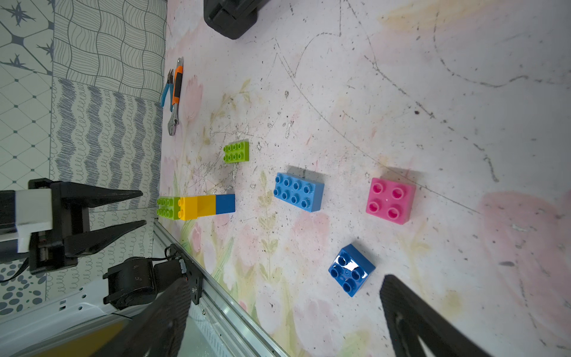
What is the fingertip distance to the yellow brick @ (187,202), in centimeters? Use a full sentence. The yellow brick @ (187,202) lies roughly 24.9 centimeters from the fingertips.
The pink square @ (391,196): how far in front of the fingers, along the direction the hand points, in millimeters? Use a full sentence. In the gripper's forward direction, the gap from the tips to the pink square @ (391,196) measures 85 millimeters.
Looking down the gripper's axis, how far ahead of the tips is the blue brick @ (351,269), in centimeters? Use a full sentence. Only counting the approach direction, the blue brick @ (351,269) is forward of the fingertip plane by 7.5 centimeters.
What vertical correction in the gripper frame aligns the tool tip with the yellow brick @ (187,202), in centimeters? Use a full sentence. The TCP, moving up or down in the gripper's frame to center on the yellow brick @ (187,202), needs to go 8.0 centimeters down.
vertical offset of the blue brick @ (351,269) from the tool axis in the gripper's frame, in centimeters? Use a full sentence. The up/down move of the end effector in its own frame that lines it up with the blue brick @ (351,269) is 7.8 centimeters down.
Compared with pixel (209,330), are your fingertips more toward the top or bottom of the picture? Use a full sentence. The fingertips are nearer the top of the picture than pixel (209,330).
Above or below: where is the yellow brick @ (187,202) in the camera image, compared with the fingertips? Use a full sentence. In the camera image, the yellow brick @ (187,202) is above the fingertips.
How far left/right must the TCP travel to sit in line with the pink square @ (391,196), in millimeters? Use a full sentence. The lateral move that lines the hand up with the pink square @ (391,196) is 93 millimeters right.
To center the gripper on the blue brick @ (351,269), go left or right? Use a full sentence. In this image, the blue brick @ (351,269) sits on the gripper's right.
